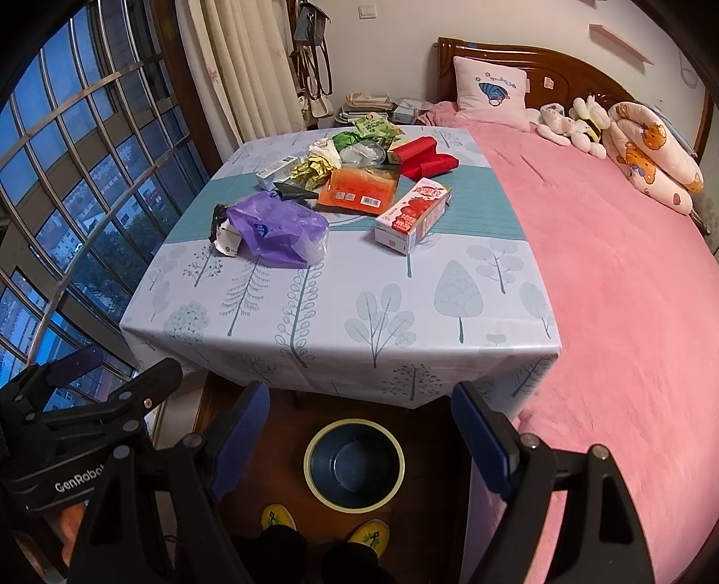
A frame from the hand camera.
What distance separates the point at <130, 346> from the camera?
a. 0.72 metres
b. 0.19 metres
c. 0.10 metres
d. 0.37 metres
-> d
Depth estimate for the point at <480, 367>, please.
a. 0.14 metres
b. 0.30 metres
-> b
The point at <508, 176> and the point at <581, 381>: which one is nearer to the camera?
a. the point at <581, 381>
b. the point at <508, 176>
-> a
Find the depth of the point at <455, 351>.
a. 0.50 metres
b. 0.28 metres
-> b
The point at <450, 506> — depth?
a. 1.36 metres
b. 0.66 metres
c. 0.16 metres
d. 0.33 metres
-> b
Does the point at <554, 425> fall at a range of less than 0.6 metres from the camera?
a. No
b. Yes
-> b
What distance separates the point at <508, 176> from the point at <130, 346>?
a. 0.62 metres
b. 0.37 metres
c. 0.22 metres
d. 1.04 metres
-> d
